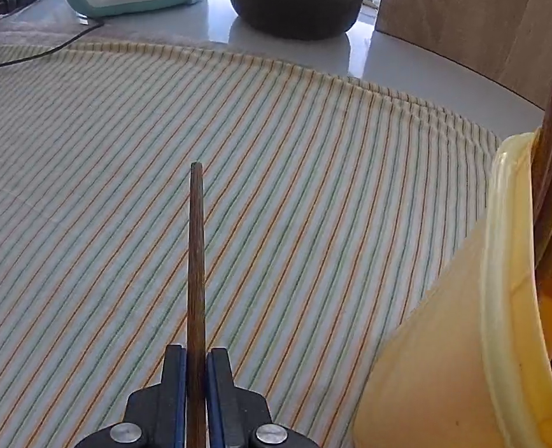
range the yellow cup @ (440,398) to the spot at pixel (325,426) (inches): 4
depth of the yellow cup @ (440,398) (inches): 4
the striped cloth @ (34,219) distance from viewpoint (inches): 9
